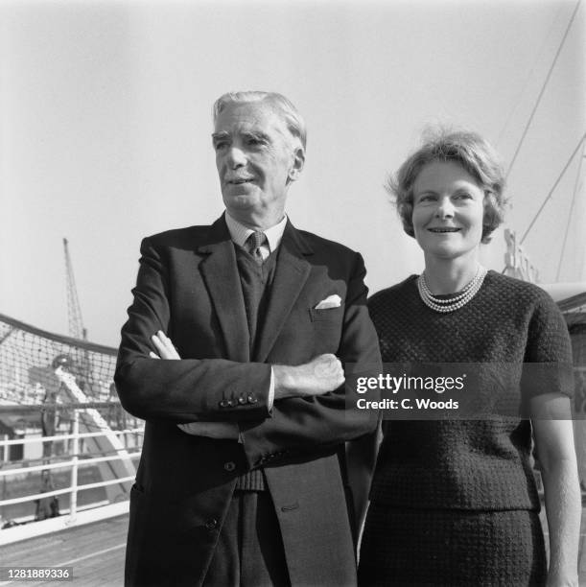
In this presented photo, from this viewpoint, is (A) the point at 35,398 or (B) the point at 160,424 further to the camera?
(A) the point at 35,398

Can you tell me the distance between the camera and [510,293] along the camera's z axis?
5.48ft

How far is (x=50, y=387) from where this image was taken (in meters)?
13.0

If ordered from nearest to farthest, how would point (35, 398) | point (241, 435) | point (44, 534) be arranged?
point (241, 435)
point (44, 534)
point (35, 398)

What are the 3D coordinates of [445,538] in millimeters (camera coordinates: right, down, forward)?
(328, 528, 1562)

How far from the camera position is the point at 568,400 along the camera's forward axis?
5.20 ft

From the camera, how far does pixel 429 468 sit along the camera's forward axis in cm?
160

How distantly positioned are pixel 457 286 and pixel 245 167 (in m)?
0.57

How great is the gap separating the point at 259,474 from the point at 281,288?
0.40m

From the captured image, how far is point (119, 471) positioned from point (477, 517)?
8057 millimetres

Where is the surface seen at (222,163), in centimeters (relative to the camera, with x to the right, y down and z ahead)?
(-16, -29, 162)

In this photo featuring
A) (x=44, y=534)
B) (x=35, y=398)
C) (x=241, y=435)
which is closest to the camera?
(x=241, y=435)

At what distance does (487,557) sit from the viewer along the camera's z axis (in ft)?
5.01

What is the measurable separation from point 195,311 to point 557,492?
87 cm

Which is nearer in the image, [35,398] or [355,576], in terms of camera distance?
[355,576]

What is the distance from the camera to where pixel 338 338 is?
1635mm

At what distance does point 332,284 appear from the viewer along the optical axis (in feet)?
5.50

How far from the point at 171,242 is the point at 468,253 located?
69 centimetres

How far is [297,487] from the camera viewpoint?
4.91ft

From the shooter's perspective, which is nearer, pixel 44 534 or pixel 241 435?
pixel 241 435

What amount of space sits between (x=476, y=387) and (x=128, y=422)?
12980 millimetres

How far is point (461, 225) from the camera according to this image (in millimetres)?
1646

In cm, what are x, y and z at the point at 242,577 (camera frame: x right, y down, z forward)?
(-10, 57, 145)
